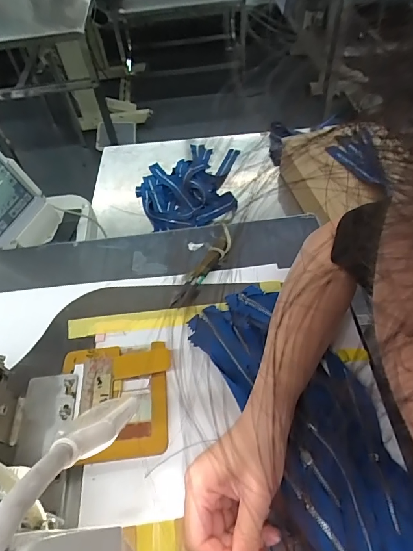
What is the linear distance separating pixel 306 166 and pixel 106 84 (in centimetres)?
204.8

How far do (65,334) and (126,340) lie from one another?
0.072m

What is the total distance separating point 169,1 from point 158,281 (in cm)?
228.1

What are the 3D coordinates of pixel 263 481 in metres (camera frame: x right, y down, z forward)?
(0.042, 0.153, 0.271)

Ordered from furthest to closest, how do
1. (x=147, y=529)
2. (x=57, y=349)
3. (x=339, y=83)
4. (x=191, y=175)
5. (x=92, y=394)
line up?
(x=339, y=83) → (x=191, y=175) → (x=57, y=349) → (x=92, y=394) → (x=147, y=529)

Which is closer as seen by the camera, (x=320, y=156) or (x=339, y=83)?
(x=320, y=156)

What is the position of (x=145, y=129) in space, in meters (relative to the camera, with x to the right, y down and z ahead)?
(-0.368, -0.884, 2.208)

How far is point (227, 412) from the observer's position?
36.1cm

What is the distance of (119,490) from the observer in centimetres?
32.4

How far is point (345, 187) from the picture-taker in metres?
1.009

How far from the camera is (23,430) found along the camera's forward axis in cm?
35.1

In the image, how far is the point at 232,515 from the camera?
281mm

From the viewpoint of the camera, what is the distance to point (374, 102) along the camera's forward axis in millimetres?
1940

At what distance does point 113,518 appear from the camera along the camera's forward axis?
1.022 feet

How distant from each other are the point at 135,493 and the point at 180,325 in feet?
0.548

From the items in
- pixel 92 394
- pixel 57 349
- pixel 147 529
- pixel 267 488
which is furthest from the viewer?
pixel 57 349

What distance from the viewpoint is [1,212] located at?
621mm

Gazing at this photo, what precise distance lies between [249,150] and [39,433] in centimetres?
87.4

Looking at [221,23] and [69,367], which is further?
[221,23]

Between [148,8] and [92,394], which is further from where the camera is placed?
[148,8]

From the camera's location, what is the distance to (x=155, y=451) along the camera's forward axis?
1.110 ft

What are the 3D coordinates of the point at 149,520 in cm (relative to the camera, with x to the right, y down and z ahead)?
(-4.8, 20.6, 30.7)

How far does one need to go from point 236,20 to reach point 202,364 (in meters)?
2.733
